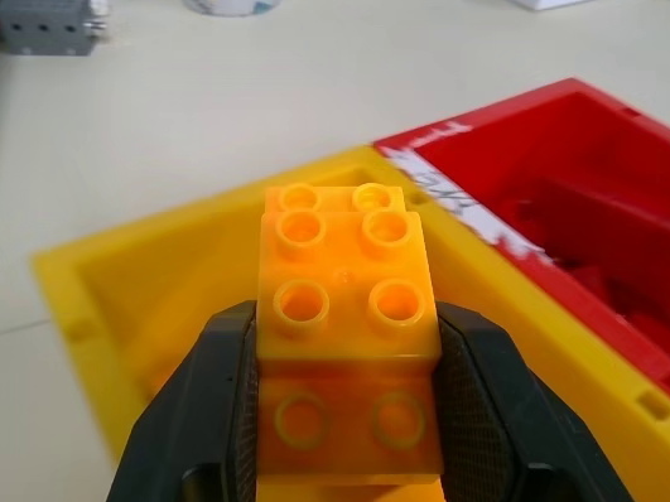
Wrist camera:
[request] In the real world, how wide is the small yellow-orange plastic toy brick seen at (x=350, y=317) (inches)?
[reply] About 1.3 inches
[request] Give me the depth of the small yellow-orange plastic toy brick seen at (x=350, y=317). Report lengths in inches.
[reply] About 3.5 inches
